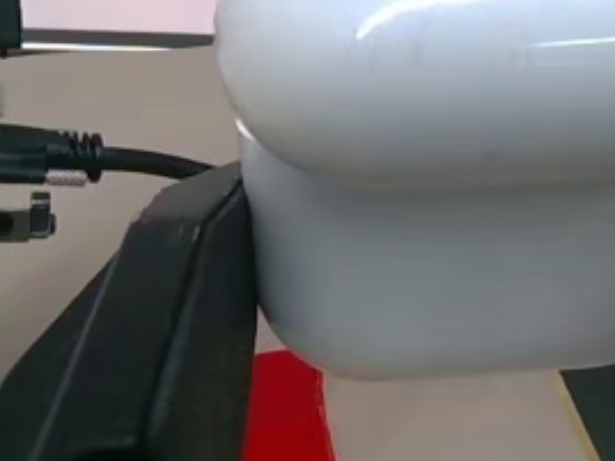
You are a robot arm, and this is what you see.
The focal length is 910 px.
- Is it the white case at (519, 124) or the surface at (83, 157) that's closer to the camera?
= white case at (519, 124)
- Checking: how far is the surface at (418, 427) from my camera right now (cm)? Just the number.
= 30.3
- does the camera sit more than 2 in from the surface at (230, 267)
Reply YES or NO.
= YES
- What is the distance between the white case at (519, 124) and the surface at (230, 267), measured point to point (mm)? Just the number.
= 31
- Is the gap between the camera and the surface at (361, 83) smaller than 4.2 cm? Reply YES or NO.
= NO
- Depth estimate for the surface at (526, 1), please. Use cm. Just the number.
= 7.0
